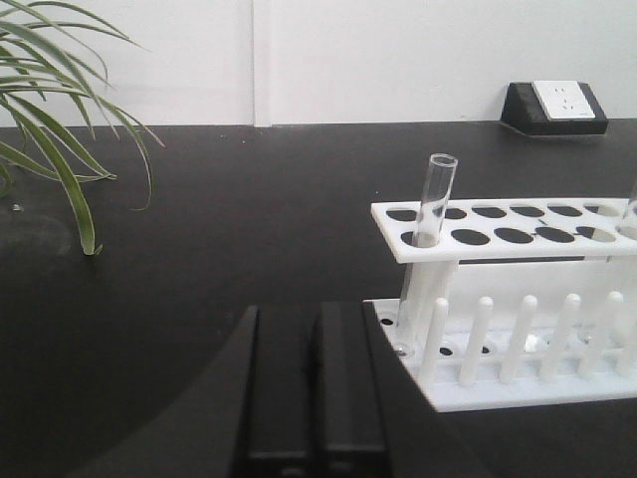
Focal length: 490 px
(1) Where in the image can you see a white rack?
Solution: (518, 239)
